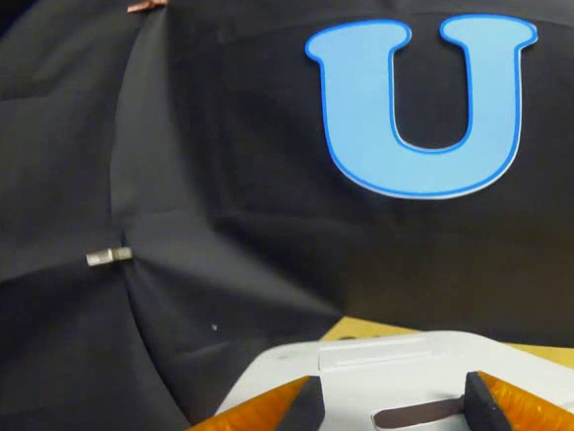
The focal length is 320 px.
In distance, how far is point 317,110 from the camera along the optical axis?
1.561ft

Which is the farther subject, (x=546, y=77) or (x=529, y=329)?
(x=529, y=329)

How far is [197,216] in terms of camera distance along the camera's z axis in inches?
27.29

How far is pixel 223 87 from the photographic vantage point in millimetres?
557

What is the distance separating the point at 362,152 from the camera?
0.457 m

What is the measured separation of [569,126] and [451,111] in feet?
0.550

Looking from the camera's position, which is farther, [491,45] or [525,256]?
[525,256]

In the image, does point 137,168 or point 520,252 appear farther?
point 137,168

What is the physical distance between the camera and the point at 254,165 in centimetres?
58.3

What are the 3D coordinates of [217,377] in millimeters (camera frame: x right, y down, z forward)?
(-213, 448, 708)

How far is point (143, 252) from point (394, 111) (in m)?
0.596

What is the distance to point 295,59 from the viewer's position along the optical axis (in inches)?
18.30

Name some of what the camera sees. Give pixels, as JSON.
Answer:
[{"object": "small metal clip", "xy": [108, 256]}]

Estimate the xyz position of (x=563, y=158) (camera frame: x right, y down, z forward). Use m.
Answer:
(0.354, -0.104, 0.295)

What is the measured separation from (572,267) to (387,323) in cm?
39.7

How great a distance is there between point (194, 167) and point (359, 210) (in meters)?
0.375

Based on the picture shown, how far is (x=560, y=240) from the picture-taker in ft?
1.092

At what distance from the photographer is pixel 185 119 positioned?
0.629 meters
